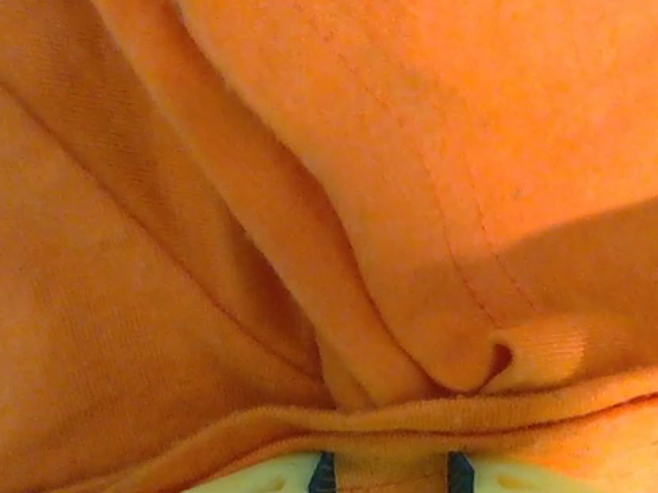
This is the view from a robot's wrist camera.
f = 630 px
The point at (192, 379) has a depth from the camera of 3.8 inches.
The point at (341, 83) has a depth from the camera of 3.3 inches.
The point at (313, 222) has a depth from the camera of 3.5 inches.
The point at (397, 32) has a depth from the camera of 3.3 inches.
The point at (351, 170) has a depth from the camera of 3.4 inches.
